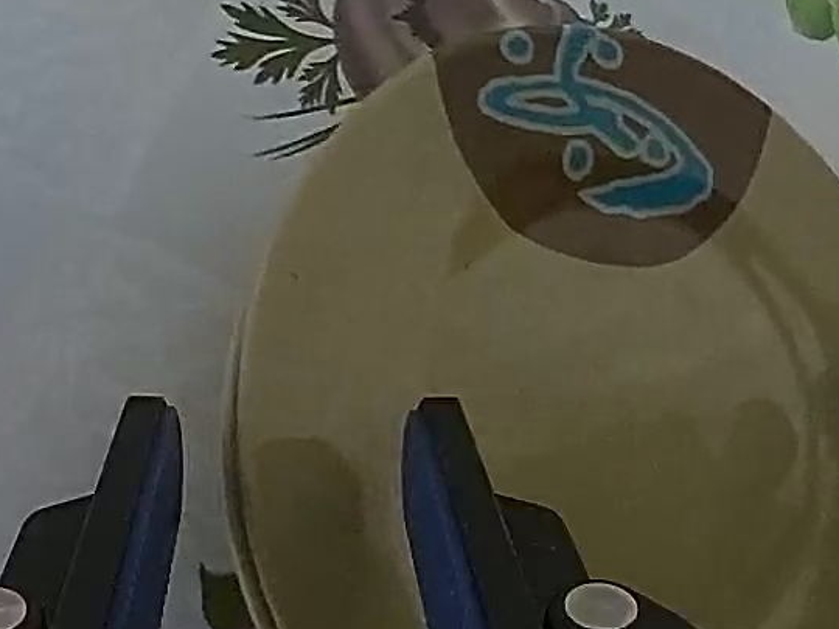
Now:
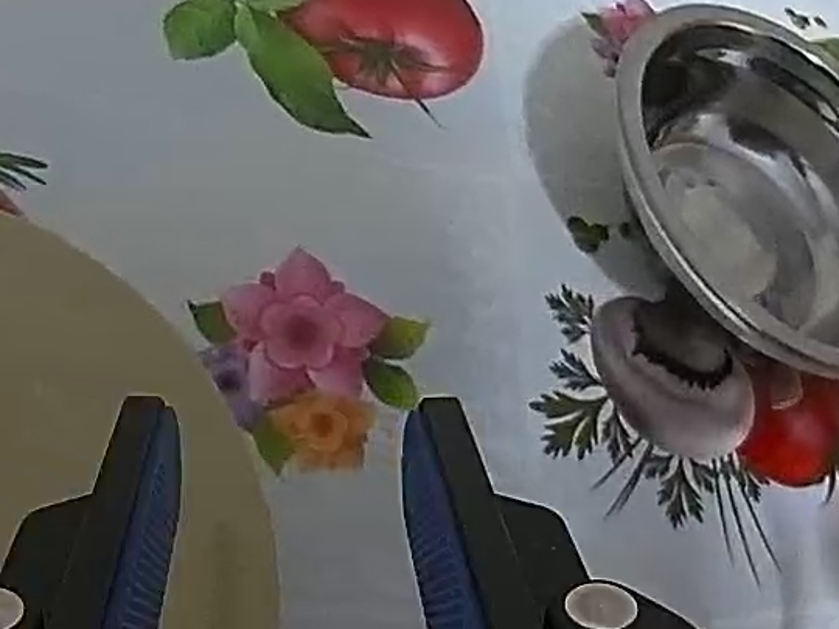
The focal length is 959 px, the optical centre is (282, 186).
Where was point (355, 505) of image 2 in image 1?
out of view
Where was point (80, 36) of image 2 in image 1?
out of view
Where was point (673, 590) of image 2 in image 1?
out of view
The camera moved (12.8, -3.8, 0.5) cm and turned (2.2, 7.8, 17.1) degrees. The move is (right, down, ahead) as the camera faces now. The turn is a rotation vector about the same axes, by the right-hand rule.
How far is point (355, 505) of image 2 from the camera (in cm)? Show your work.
Same point in image 1: out of view, so can't triangulate
Depth ~ 20.7 cm
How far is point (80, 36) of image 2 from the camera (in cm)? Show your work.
Same point in image 1: out of view, so can't triangulate
Depth ~ 26.3 cm
